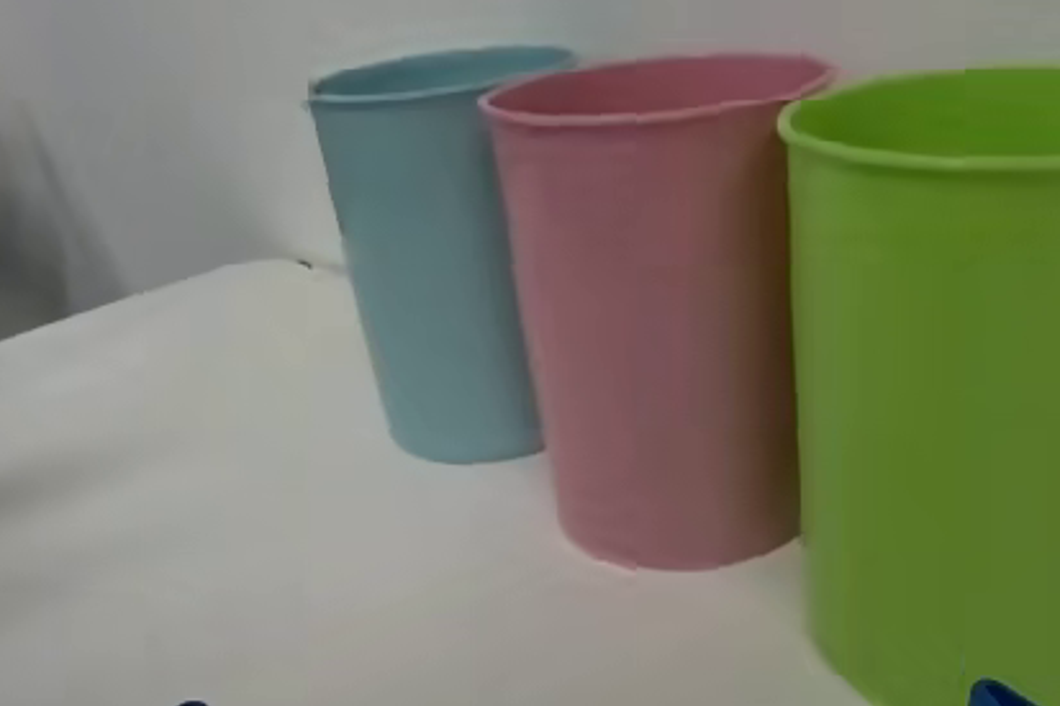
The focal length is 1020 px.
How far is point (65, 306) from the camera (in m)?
1.679
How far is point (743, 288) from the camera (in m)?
0.433
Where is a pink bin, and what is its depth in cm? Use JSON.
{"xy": [648, 242], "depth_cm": 42.1}
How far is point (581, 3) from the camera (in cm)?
61.6
